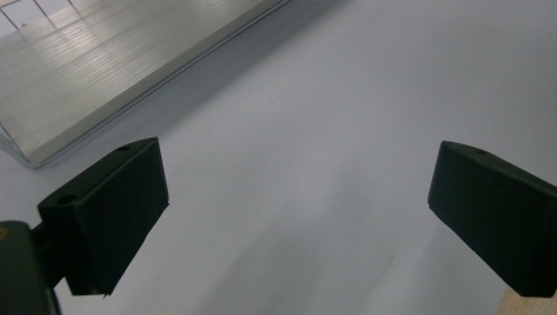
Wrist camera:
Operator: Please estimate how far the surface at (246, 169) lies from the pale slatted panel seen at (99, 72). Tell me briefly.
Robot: approx 0.139 meters
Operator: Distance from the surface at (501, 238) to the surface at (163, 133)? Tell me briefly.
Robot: It's about 0.183 meters.
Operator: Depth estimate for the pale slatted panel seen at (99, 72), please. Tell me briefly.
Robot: Maybe 0.209 meters.
